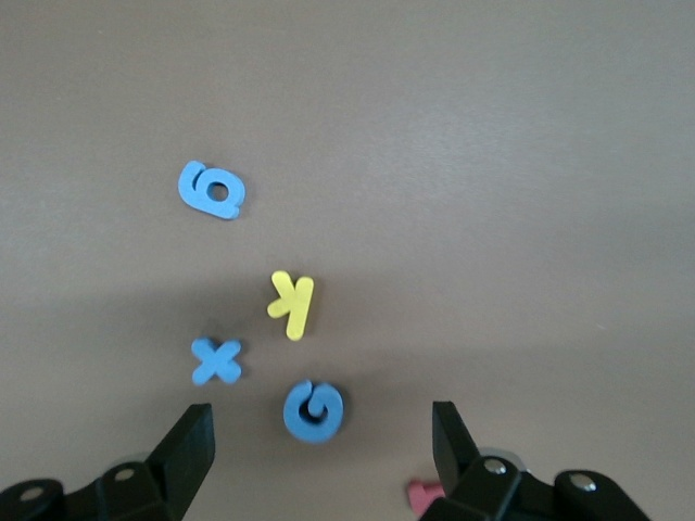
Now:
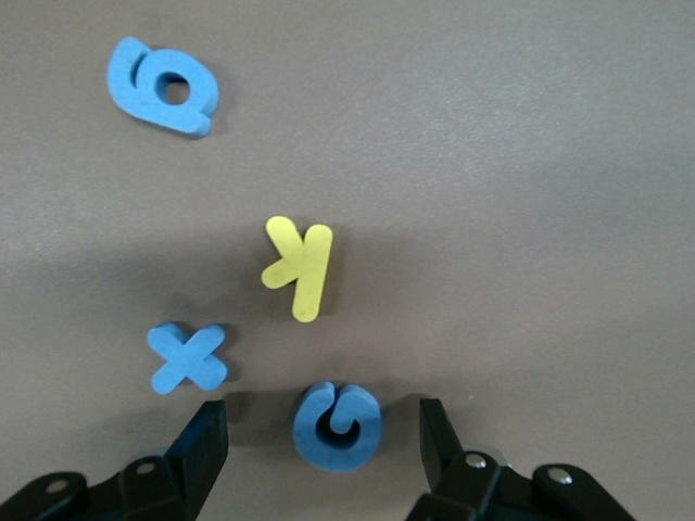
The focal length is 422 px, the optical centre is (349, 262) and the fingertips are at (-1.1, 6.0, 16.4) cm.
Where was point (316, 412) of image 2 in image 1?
[298, 401]
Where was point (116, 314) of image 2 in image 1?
[170, 331]
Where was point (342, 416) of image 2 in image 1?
[316, 403]
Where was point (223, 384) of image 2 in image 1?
[239, 380]
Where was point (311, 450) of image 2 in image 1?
[295, 427]
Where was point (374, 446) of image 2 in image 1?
[337, 425]
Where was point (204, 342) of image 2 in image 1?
[228, 351]
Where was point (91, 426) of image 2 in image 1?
[148, 406]
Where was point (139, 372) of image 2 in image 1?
[183, 370]
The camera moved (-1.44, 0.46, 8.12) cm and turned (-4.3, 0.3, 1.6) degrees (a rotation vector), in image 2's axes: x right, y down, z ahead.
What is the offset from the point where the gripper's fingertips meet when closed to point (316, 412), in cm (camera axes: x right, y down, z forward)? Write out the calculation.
In image 1: (298, 401)
Lens distortion: small
With the camera's turn undone = (298, 401) rotated by (4.3, -0.3, -1.6) degrees = (300, 368)
Disparity in y = 368 - 412 = -44 px
Pixels from centre = 368 - 262 = 106 px
Depth = (focal length × move down - pixels from centre × move ahead) / disparity = (422 × 0.46 - 106 × 8.12) / (-44) = (194.12 - 860.72) / (-44) = -666.6 / (-44) = 15.2 cm
Right of the camera = (x - centre x) × depth / focal length = (316 - 349) × 15.2 / 422 = -1.2 cm
Down from the camera = (y - centre y) × depth / focal length = (412 - 262) × 15.2 / 422 = 5.4 cm
Offset = (right, down, depth) - fingertips = (-1.2, 5.4, 15.2) - (-1.1, 6.0, 16.4) = (-0.1, -0.6, -1.2) cm
Is that point where the fingertips would close? yes
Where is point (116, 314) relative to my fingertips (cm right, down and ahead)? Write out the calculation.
In image 1: (170, 331)
Lens distortion: small
With the camera's turn undone = (170, 331) rotated by (4.3, -0.3, -1.6) degrees = (171, 304)
Disparity in x = 171 - 116 = 55 px
Pixels from centre = 171 - 349 = -178 px
Depth = (focal length × move right - pixels from centre × move ahead) / disparity = (422 × (-1.44) - (-178) × 8.12) / 55 = (-607.68 - (-1445.36)) / 55 = 837.68 / 55 = 15.2 cm
Right of the camera = (x - centre x) × depth / focal length = (116 - 349) × 15.2 / 422 = -8.4 cm
Down from the camera = (y - centre y) × depth / focal length = (314 - 262) × 15.2 / 422 = 1.9 cm
Offset = (right, down, depth) - fingertips = (-8.4, 1.9, 15.2) - (-1.1, 6.0, 16.4) = (-7.3, -4.1, -1.2) cm
Is that point where the fingertips would close? no
